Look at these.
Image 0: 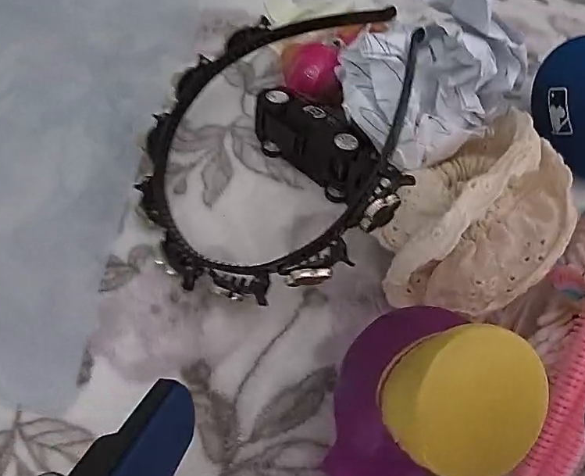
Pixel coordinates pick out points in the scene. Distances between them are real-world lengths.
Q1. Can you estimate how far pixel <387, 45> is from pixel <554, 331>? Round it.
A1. It's about 14 centimetres.

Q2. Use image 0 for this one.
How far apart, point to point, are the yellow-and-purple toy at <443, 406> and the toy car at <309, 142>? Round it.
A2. I'd say 14 centimetres.

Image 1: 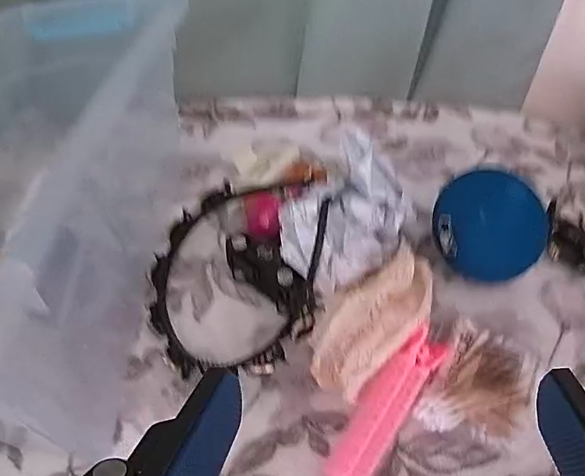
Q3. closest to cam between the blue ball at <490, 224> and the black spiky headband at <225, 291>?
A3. That's the blue ball.

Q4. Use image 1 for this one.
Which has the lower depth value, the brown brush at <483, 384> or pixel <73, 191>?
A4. Pixel <73, 191> is closest.

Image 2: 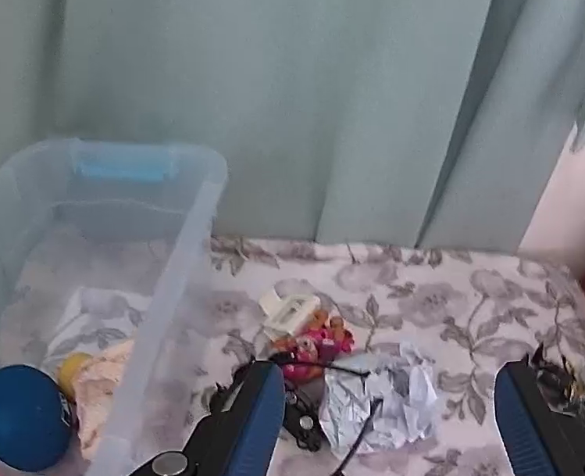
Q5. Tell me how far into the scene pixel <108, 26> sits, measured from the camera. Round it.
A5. The depth is 35 centimetres.

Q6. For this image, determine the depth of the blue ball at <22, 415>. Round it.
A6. Estimated at 30 centimetres.

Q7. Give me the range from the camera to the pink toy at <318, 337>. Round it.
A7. 42 centimetres or so.

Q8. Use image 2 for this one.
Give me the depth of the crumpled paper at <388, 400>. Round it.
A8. Around 34 centimetres.

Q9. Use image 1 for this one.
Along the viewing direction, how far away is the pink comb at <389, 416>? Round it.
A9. Somewhere near 25 centimetres.

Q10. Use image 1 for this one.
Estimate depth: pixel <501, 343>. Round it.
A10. 30 centimetres from the camera.

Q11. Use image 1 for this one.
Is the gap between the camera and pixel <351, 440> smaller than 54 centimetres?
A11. yes

